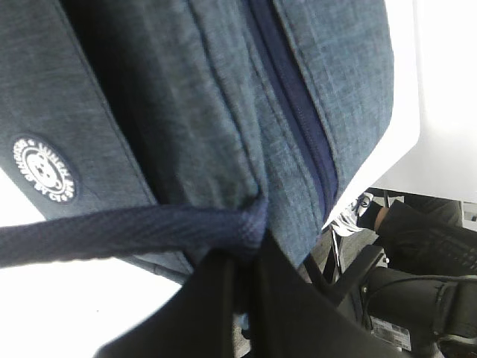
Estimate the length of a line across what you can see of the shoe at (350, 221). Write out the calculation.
Actual size ≈ 14.7 cm
Opposite edges: (338, 234), (371, 202)
Size in pixels = √((371 − 338)² + (234 − 202)²) = 46 px
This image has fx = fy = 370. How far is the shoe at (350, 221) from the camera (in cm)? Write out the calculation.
Distance from the camera = focal length × actual size ÷ size in pixels = 370 × 14.7 ÷ 46 = 118.2 cm
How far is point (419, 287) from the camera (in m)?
0.464
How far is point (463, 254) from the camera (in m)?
0.929
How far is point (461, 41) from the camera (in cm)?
60.9
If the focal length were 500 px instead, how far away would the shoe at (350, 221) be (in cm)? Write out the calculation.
Distance from the camera = focal length × actual size ÷ size in pixels = 500 × 14.7 ÷ 46 = 159.8 cm
